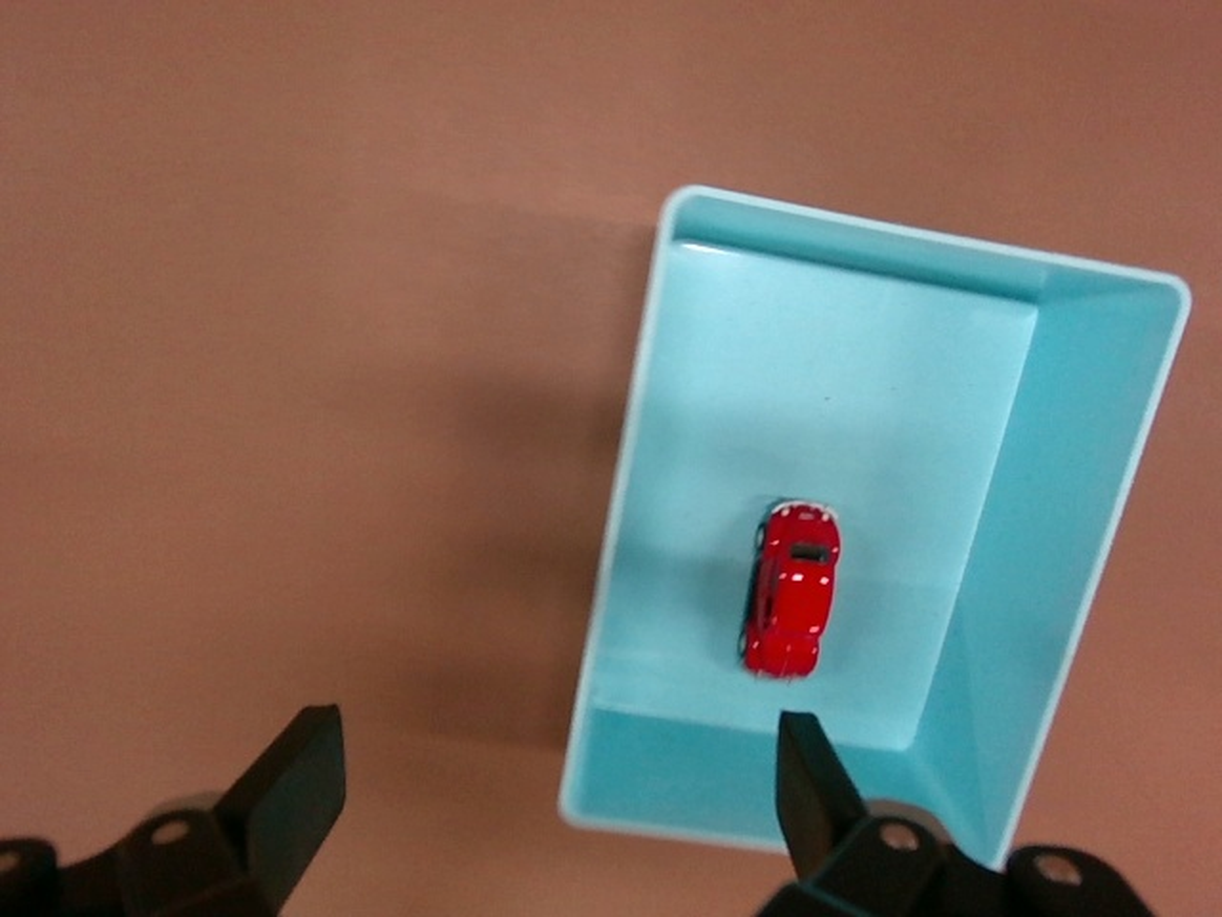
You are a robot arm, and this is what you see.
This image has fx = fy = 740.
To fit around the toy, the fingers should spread 4.8 cm.
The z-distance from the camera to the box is 37.2 cm.
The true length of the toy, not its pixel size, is 10.8 cm.
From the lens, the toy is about 42.4 cm away.
